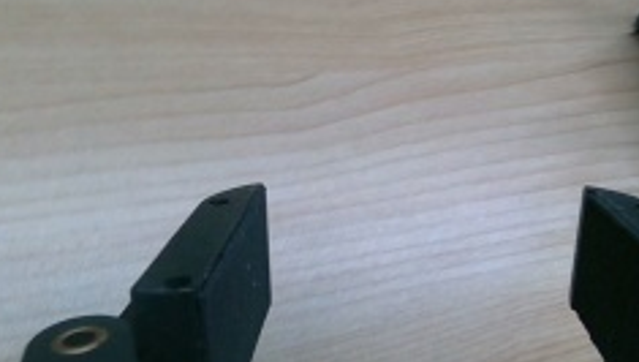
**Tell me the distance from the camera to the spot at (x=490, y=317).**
17.0 centimeters

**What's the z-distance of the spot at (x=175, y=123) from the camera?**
18.8 centimeters

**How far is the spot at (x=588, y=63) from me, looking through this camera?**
23.2 centimeters

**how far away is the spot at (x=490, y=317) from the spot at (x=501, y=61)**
10.4 centimeters

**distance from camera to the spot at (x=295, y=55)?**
20.8 centimeters

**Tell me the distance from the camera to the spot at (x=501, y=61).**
22.4 centimeters

